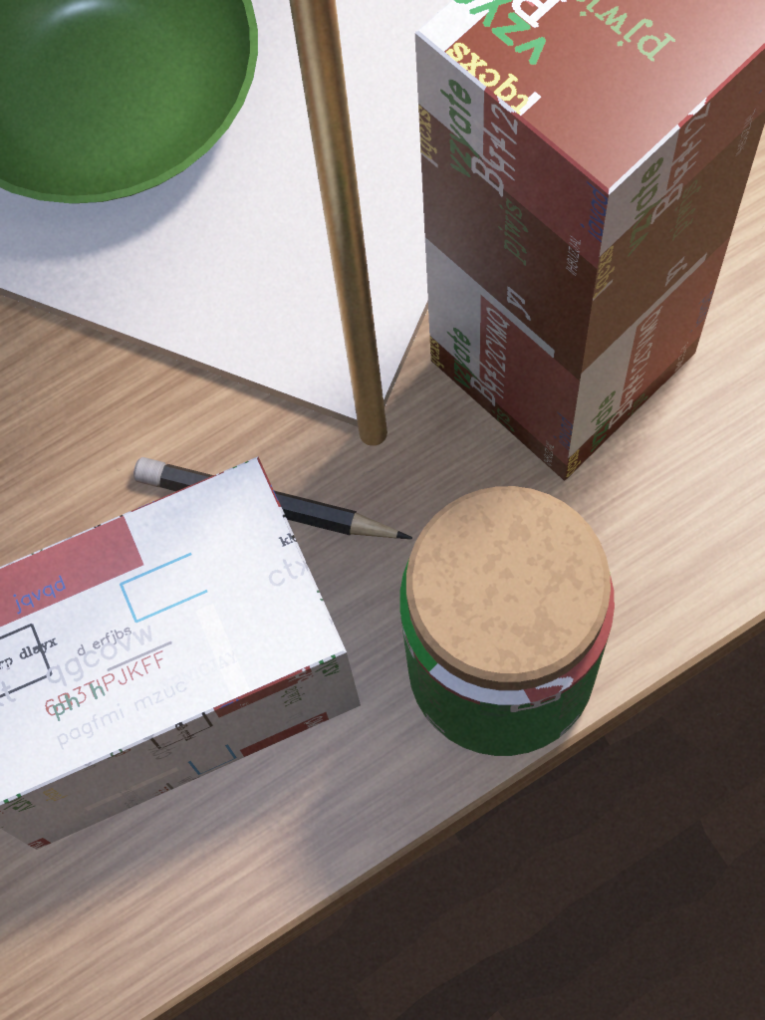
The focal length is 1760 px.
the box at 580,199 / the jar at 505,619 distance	123 mm
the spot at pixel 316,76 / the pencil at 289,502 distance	232 mm
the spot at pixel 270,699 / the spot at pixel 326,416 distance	131 mm
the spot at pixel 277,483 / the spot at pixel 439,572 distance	136 mm
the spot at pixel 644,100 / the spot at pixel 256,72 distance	272 mm
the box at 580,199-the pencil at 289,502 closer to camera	The box
